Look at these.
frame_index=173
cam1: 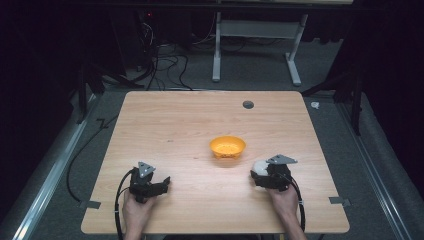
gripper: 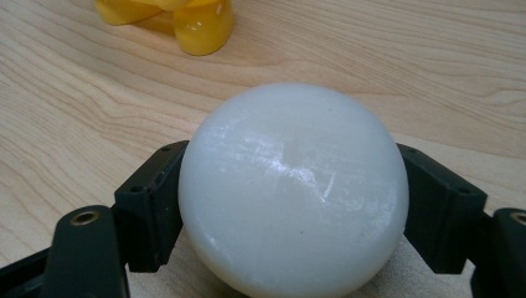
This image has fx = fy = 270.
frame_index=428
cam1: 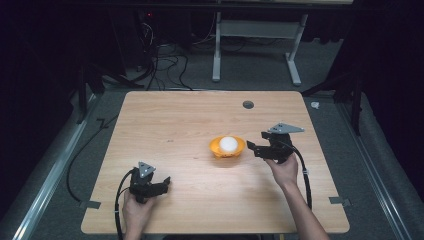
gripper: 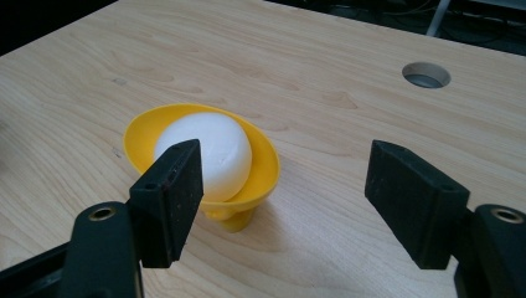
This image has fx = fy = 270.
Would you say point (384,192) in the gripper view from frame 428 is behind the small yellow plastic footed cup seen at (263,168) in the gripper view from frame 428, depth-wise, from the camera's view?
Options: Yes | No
No
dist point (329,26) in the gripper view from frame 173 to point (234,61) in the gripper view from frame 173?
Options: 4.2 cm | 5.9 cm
5.9 cm
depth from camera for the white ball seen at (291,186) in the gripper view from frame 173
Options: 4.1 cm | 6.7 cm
6.7 cm
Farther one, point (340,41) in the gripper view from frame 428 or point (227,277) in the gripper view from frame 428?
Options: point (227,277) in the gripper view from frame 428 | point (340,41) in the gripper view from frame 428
point (340,41) in the gripper view from frame 428
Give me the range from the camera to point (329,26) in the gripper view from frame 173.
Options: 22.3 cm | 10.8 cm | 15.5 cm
15.5 cm
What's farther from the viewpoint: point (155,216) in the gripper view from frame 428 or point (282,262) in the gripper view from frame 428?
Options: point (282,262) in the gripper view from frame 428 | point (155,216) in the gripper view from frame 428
point (282,262) in the gripper view from frame 428
